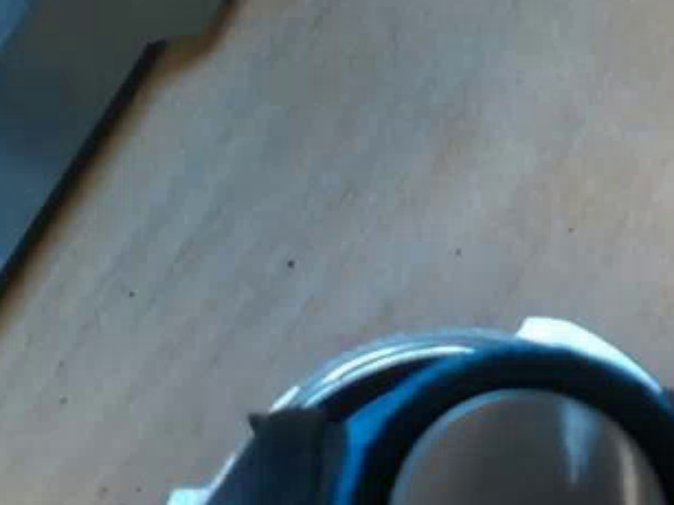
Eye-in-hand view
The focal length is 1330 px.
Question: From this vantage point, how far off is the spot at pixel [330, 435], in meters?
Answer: around 0.110 meters

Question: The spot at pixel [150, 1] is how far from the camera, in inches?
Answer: around 8.5 inches

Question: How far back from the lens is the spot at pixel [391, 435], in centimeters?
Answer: around 8.7 centimeters

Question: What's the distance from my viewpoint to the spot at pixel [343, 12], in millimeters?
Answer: around 244 millimeters

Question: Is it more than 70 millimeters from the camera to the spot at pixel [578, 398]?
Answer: yes

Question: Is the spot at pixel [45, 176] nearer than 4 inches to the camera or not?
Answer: no

